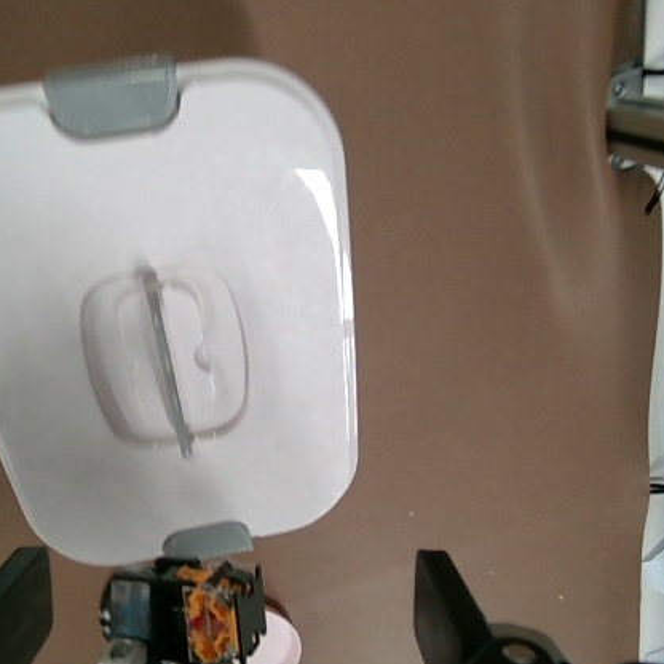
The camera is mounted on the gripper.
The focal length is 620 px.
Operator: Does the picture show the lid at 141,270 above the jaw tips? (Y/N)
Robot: Y
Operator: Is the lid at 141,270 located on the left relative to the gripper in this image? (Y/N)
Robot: Y
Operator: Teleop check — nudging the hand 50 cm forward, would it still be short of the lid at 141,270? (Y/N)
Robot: N
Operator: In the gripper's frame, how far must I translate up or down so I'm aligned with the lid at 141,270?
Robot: up: 9.1 cm
